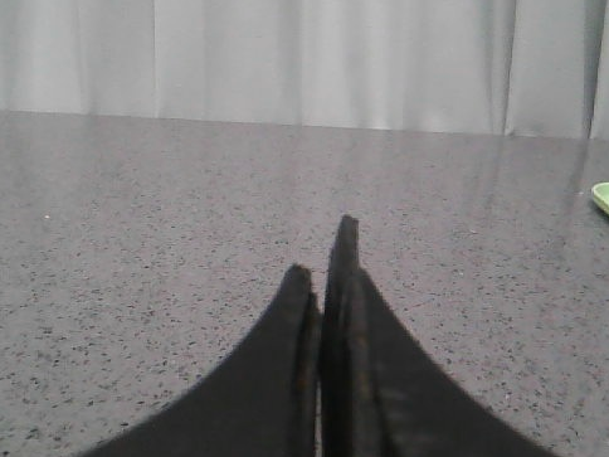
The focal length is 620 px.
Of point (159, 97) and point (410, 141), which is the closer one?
point (410, 141)

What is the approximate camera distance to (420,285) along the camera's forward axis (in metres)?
0.380

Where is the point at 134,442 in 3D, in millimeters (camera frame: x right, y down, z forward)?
(-17, 21, 65)

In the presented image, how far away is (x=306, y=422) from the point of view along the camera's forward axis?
0.081 m

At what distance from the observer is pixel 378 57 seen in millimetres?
739

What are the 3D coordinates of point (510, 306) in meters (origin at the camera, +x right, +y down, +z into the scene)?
(0.119, 0.045, 0.359)

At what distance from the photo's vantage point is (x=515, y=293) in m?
0.374

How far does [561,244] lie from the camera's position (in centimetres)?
44.4

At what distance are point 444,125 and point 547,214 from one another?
0.971ft

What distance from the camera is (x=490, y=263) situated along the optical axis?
0.411m

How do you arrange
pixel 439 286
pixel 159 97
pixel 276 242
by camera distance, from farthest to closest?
pixel 159 97, pixel 276 242, pixel 439 286

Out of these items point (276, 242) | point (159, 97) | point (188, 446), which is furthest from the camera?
point (159, 97)

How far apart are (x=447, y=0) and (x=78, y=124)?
459mm

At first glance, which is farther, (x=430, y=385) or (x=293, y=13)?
(x=293, y=13)

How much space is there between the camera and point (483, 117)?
76.4cm

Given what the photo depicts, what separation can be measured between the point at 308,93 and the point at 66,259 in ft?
1.422

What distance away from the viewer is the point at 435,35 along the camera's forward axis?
72.6 centimetres

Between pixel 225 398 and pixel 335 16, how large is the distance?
0.704 m

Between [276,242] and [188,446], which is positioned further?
[276,242]

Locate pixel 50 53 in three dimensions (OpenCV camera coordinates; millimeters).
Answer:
(-307, -212, 752)

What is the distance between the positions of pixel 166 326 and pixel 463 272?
0.615ft

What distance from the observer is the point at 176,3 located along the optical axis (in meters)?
0.721
